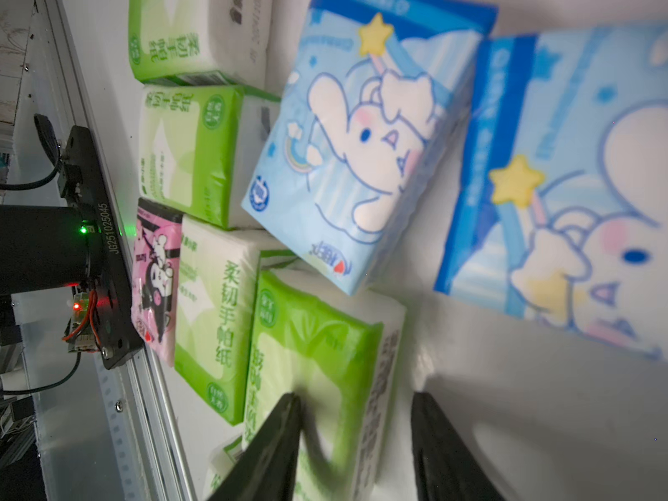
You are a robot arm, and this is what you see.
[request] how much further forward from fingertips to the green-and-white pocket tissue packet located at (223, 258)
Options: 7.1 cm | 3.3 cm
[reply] 3.3 cm
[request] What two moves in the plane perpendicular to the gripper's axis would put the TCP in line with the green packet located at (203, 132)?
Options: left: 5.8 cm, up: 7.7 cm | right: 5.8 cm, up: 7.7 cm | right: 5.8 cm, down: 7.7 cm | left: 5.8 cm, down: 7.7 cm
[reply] left: 5.8 cm, up: 7.7 cm
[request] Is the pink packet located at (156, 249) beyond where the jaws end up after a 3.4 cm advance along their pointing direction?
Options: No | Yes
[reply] Yes
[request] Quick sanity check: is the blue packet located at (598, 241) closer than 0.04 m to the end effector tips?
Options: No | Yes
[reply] No
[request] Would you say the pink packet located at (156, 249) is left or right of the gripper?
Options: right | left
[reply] left
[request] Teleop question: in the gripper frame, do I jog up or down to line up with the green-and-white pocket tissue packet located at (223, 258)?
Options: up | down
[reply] up
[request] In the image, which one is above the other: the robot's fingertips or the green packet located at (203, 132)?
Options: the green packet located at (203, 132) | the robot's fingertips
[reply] the green packet located at (203, 132)
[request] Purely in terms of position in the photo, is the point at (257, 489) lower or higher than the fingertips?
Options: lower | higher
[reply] lower
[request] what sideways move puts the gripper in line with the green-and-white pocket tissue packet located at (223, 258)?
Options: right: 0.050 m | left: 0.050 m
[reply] left: 0.050 m
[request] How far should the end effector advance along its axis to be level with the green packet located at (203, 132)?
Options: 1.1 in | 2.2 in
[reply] 2.2 in
